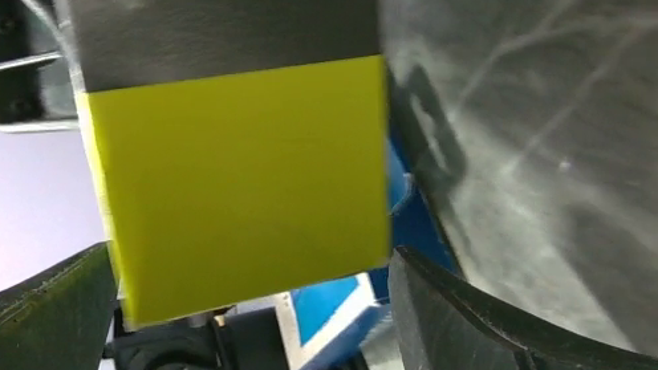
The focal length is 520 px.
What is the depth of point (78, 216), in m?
0.669
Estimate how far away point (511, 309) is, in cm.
9.4
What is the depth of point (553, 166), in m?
0.140
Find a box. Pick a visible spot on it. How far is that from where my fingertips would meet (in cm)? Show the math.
Where the fingertips would meet: pixel (250, 255), depth ≈ 14.9 cm
Box: pixel (215, 1), depth ≈ 8.5 cm
Forward = object depth - fingertip depth = 8.5 - 14.9 = -6.4 cm
Right of the fingertips ≈ -0.3 cm
Down from the fingertips ≈ -4.9 cm
Straight-line distance = √(forward² + right² + down²) = √((-6.4)² + (-0.3)² + (-4.9)²) = 8.1 cm
